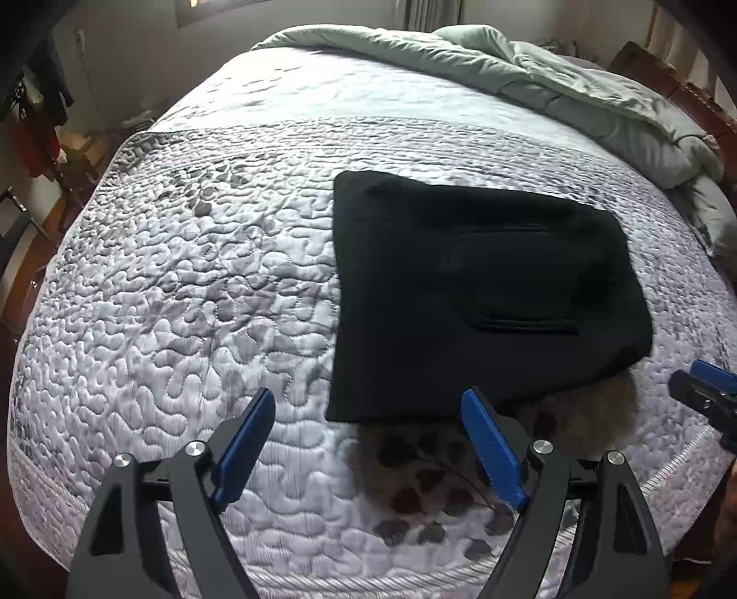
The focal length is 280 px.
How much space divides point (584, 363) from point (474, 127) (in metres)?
0.488

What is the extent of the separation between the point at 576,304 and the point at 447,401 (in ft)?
0.449

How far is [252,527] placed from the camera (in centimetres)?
14.1

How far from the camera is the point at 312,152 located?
1.133ft

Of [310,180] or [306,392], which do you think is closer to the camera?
[306,392]

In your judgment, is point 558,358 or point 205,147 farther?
point 205,147

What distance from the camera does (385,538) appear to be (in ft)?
0.473

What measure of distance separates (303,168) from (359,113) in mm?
246

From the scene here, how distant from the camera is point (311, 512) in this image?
0.150m

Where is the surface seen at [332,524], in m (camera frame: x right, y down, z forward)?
(-0.023, 0.138, 0.147)

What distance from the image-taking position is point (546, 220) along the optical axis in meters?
0.204

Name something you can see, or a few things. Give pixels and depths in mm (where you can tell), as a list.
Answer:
- quilted bedspread (184, 285): 224 mm
- pale green duvet (529, 78)

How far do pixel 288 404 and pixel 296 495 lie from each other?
0.064 m

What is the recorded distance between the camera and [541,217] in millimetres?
205

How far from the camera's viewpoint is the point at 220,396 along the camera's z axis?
0.179 meters

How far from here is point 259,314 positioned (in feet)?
0.705

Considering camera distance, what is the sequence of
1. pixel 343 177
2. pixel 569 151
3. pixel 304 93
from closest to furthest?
pixel 343 177 < pixel 569 151 < pixel 304 93

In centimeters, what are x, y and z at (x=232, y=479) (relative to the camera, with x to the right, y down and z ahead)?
(-4.2, 5.2, 7.0)
